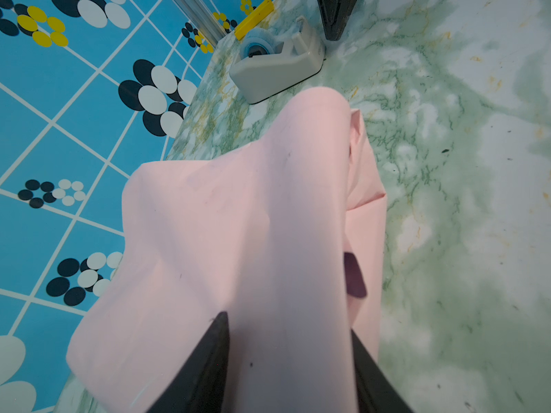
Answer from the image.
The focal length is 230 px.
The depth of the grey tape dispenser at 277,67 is twenty-seven centimetres.
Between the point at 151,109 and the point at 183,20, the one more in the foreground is the point at 151,109.
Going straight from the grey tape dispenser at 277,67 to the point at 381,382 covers twenty-nine centimetres.
